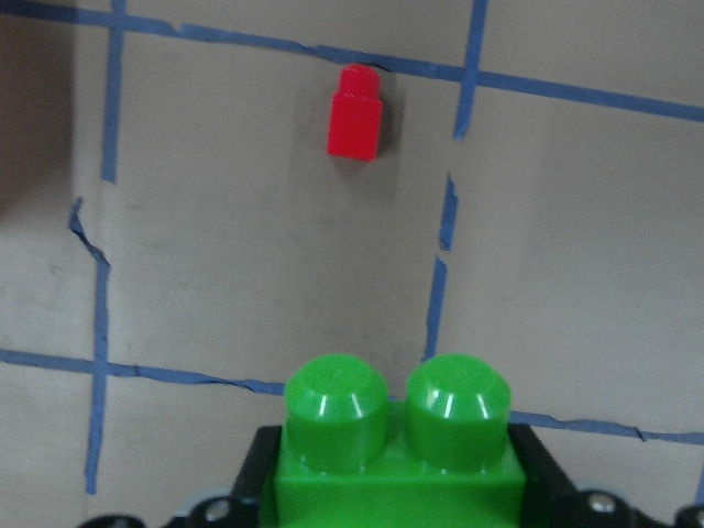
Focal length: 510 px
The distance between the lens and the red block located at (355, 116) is 32.1 cm.
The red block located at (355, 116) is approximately 3.0 cm in width.
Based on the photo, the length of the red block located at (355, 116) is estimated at 5.8 cm.
